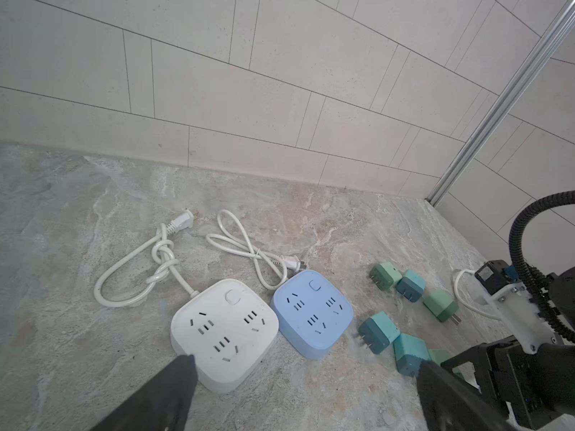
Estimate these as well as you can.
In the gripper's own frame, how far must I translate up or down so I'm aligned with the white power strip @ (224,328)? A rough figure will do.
Move the gripper 12 cm down.

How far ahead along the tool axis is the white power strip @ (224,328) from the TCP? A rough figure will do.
Estimated 13 cm.

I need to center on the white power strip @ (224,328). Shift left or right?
It's left for the white power strip @ (224,328).

